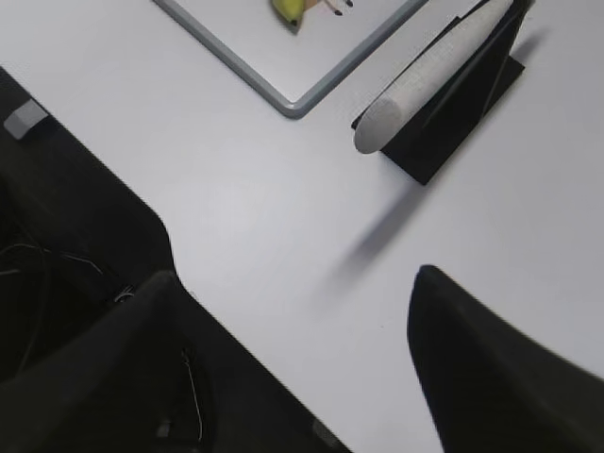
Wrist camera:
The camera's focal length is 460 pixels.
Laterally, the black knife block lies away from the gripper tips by 11.7 centimeters right.
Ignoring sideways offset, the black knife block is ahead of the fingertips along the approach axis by 27.0 centimeters.
